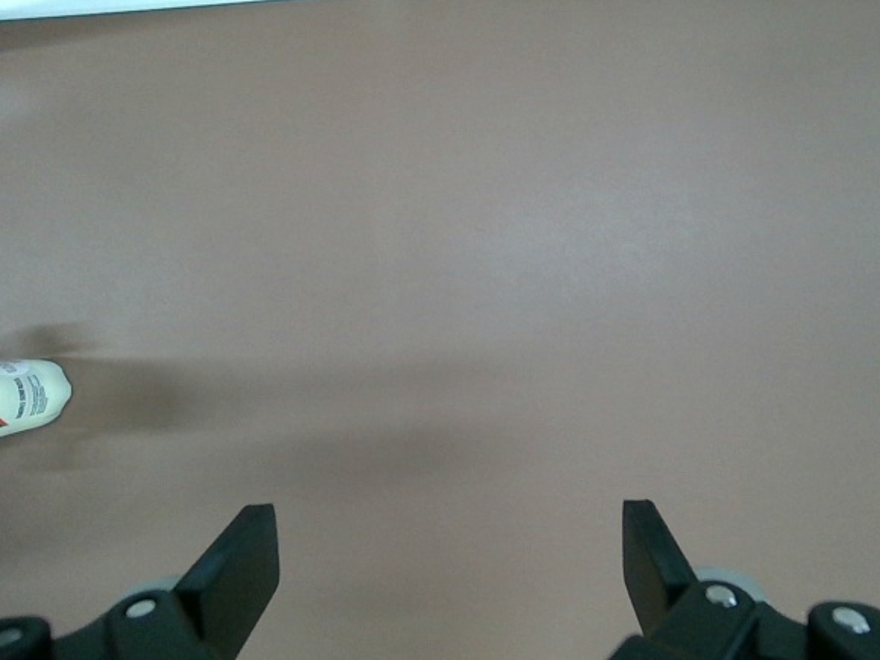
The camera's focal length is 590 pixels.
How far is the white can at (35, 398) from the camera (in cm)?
57.2
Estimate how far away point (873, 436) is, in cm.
62.0
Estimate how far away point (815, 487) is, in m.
0.62
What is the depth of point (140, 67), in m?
0.63
